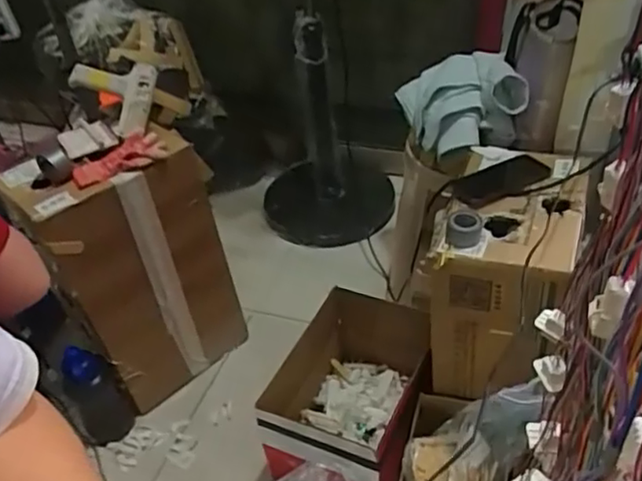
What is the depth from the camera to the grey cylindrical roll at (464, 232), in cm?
96.9
